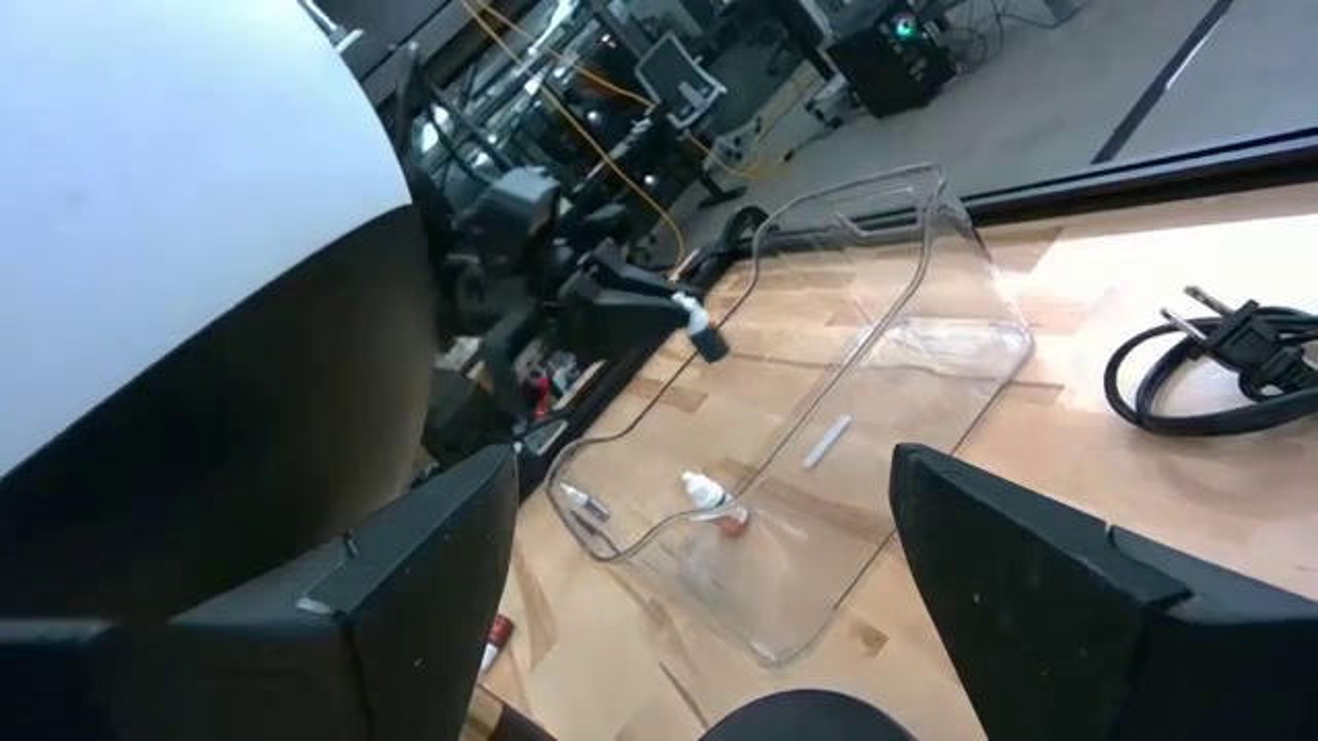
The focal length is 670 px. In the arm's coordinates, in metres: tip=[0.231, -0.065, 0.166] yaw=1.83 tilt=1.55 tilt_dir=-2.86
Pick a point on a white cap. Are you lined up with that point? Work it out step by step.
White cap: pixel (709, 501)
Spot straight below the gripper: below the image
Error right in the image ≈ -0.127 m
Error up in the image ≈ 0.303 m
Image right, in the arm's axes = (cos(yaw), sin(yaw)) = (cos(1.83), sin(1.83)) = (-0.256, 0.967)
Image up, in the arm's axes = (-sin(yaw), cos(yaw)) = (-0.967, -0.256)
Move = error right × image right + error up × image up = -0.127 × (-0.256, 0.967) + 0.303 × (-0.967, -0.256) = (-0.260, -0.200) m
New position = tip + move = (0.231, -0.065) + (-0.260, -0.200) = (-0.029, -0.265) m
Length of the move = √((-0.260)² + (-0.200)²) = 0.328 m
Lined up (within 0.02 m)? 0.328 ≥ 0.02, so no
